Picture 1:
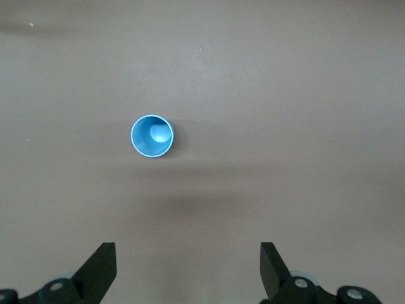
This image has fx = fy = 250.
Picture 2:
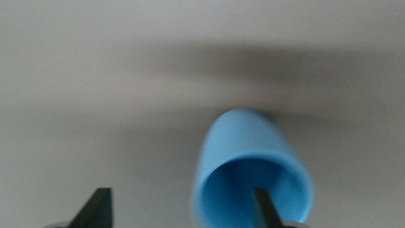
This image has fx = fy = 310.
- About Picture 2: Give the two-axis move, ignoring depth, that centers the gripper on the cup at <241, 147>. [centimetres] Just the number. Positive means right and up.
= (3.9, 1.4)
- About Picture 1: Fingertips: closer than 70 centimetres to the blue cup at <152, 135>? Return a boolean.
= true
